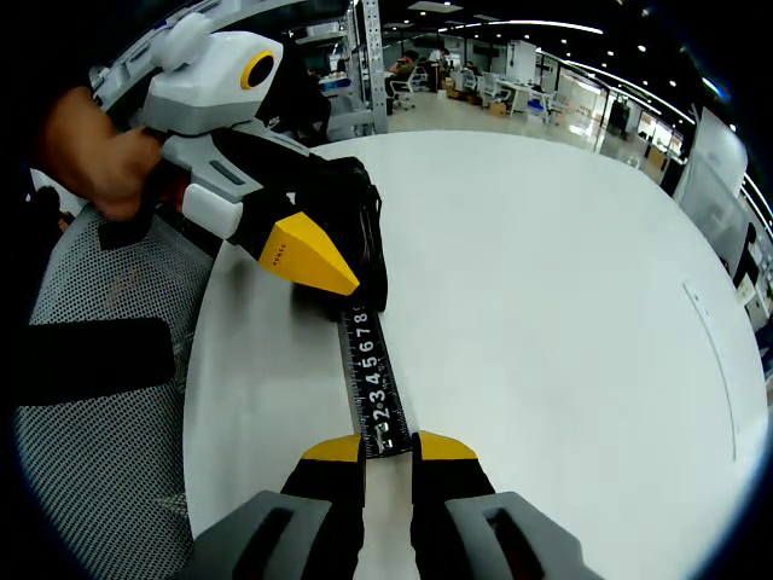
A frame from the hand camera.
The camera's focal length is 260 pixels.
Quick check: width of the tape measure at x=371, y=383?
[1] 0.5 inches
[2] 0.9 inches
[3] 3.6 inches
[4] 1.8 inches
2
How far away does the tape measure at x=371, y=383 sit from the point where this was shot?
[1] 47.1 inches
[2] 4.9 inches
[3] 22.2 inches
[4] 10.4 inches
2
